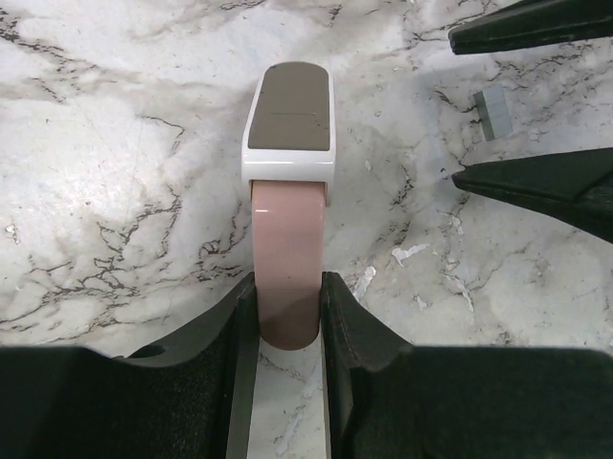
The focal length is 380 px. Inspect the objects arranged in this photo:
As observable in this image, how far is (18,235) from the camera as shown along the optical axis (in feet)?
0.424

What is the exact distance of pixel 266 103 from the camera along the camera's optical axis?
0.399ft

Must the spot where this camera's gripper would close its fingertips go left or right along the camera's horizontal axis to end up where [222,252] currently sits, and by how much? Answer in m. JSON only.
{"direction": "left", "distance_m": 0.028}

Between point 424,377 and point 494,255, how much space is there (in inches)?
7.05

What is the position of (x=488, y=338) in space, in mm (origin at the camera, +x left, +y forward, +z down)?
(-92, 192, 53)

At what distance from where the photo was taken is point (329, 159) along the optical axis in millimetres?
105

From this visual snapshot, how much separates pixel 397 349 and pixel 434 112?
0.452 ft

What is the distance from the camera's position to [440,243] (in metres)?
0.181

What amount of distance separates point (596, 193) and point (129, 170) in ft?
0.527

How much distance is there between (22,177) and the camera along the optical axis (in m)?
0.129

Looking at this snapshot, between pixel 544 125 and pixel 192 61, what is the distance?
179mm

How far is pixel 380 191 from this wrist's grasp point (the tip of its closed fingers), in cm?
5.9

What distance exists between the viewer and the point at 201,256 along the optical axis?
14.8 centimetres

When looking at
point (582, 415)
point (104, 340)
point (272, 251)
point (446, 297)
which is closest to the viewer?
point (582, 415)

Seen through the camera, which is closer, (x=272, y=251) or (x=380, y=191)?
(x=272, y=251)

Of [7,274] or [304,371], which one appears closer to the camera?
[7,274]

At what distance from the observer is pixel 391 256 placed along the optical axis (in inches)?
6.82

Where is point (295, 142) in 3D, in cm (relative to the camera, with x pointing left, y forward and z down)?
(0.4, 10.7, -2.6)

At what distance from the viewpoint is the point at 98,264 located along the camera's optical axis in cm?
13.7

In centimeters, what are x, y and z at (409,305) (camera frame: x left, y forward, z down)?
(-4.7, 17.7, 3.4)

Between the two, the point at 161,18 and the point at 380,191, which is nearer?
the point at 161,18

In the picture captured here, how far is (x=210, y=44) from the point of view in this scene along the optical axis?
14.6 cm

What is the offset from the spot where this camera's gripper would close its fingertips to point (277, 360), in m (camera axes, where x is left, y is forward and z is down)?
(0.007, 0.010, 0.035)

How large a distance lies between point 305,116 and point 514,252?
0.466 ft

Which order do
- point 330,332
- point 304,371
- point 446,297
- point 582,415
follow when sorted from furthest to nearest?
point 446,297, point 304,371, point 330,332, point 582,415

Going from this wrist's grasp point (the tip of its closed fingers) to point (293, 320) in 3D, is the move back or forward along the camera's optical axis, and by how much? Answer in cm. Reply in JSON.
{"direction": "back", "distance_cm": 2.0}

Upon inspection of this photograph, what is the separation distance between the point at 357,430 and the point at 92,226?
4.73 inches
